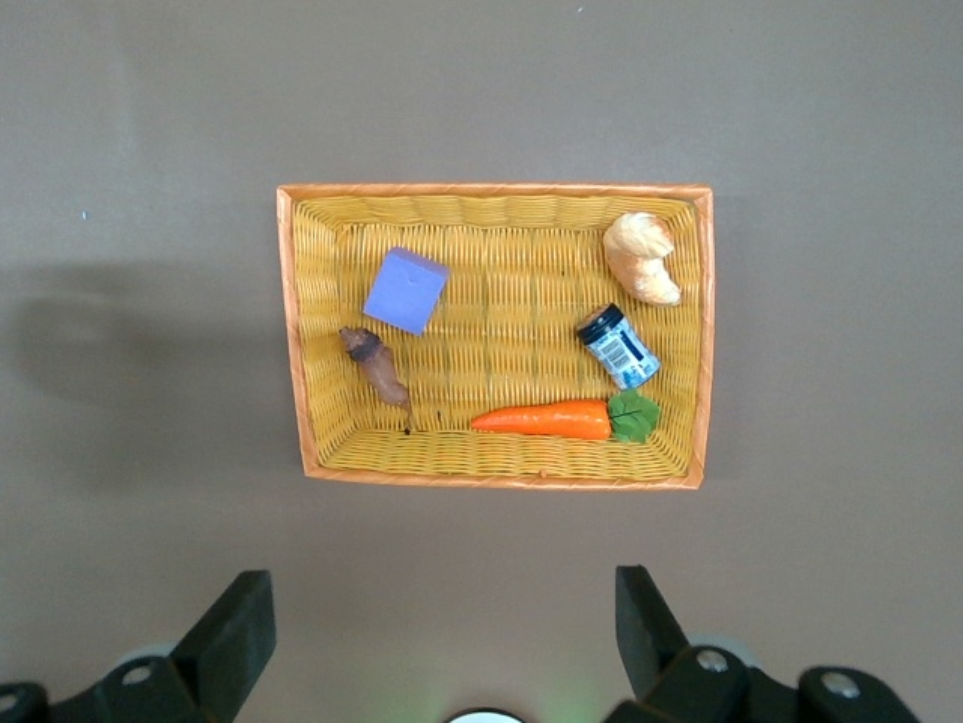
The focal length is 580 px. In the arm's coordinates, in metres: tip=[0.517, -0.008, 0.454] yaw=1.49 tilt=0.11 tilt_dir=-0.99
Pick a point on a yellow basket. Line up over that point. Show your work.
Yellow basket: at (300, 326)
Going straight down, the gripper lands at: (507, 342)
Gap right in the image ≈ -0.192 m
Gap up in the image ≈ 0.026 m
Image right, in the arm's axes = (cos(yaw), sin(yaw)) = (cos(1.49), sin(1.49)) = (0.081, 0.997)
Image up, in the arm's axes = (-sin(yaw), cos(yaw)) = (-0.997, 0.081)
Move = gap right × image right + gap up × image up = -0.192 × (0.081, 0.997) + 0.026 × (-0.997, 0.081) = (-0.041, -0.189) m
New position = tip + move = (0.517, -0.008) + (-0.041, -0.189) = (0.476, -0.197) m
Length of the move = √((-0.041)² + (-0.189)²) = 0.193 m
Lined up before the move (within 0.02 m)? 0.193 ≥ 0.02, so no
